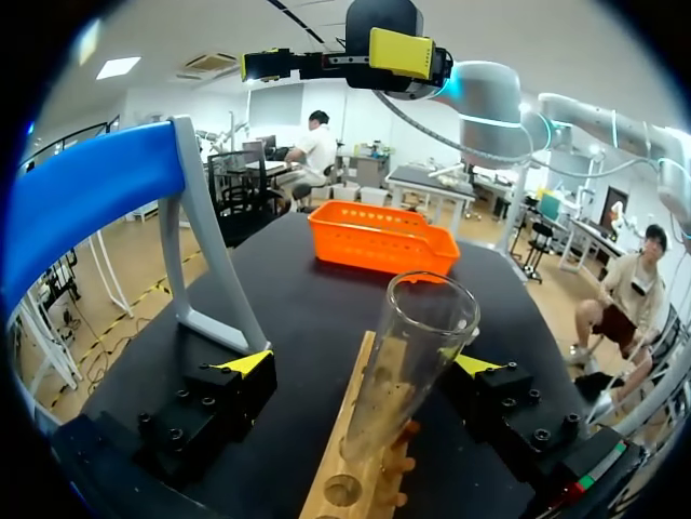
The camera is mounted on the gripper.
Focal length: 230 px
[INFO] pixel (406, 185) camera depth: 61.9 inches
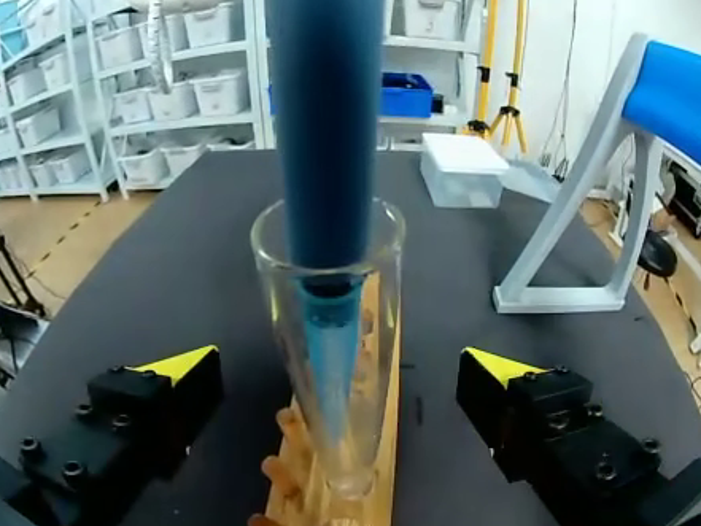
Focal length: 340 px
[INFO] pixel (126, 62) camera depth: 57.0 inches
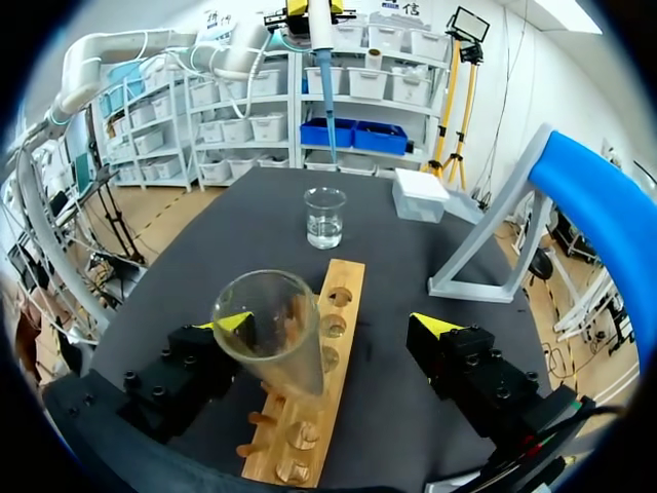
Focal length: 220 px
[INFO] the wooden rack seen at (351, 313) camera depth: 6.8 inches
